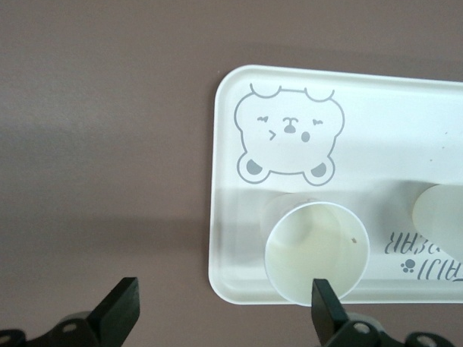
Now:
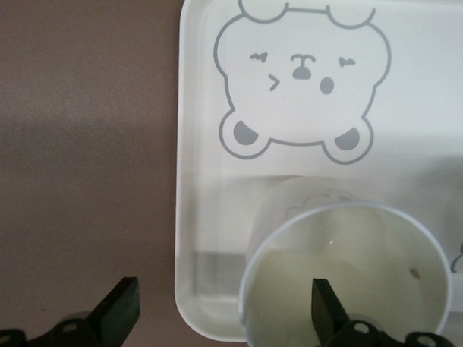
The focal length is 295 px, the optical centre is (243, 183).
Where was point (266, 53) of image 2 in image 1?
[267, 117]
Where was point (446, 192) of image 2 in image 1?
[380, 202]
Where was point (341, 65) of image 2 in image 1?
[314, 124]
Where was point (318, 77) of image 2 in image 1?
[300, 132]
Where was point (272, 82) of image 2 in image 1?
[271, 134]
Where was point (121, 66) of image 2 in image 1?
[172, 123]
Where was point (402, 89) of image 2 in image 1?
[352, 139]
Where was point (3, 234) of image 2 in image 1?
[86, 237]
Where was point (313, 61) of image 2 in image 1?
[297, 122]
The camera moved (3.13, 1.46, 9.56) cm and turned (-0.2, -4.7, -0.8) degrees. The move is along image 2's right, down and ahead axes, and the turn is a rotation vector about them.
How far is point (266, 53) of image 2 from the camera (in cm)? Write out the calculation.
In image 1: (267, 117)
Lens distortion: small
Corrected for the turn = (267, 117) rotated by (0.2, 4.7, 0.8) degrees = (293, 116)
Shift in y = 116 - 53 = 63 px
Pixels from centre = 116 - 183 = -67 px
Depth = (focal length * move down - pixels from centre * move ahead) / shift = (295 * 1.46 - (-67) * 9.56) / 63 = (430.7 - (-640.52)) / 63 = 1071.22 / 63 = 17.0 cm
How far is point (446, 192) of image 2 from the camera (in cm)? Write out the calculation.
In image 1: (380, 202)
Lens distortion: small
Corrected for the turn = (380, 202) rotated by (0.2, 4.7, 0.8) degrees = (410, 204)
Shift in x = 410 - 446 = -36 px
Pixels from centre = 410 - 243 = 167 px
Depth = (focal length * move right - pixels from centre * move ahead) / shift = (295 * 3.13 - 167 * 9.56) / (-36) = (923.35 - 1596.52) / (-36) = -673.17 / (-36) = 18.7 cm
